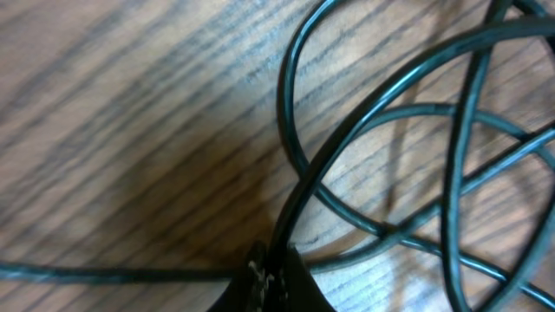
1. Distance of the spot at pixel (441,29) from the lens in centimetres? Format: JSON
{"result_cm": 10.0}
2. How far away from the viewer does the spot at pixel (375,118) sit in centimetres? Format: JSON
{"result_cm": 10.1}
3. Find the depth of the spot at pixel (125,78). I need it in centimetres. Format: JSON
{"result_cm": 9.4}
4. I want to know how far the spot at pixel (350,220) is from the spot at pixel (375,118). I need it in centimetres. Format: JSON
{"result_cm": 3.8}
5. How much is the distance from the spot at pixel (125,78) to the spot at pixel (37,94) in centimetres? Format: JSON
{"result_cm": 2.9}
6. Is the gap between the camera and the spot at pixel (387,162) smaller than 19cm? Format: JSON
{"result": true}
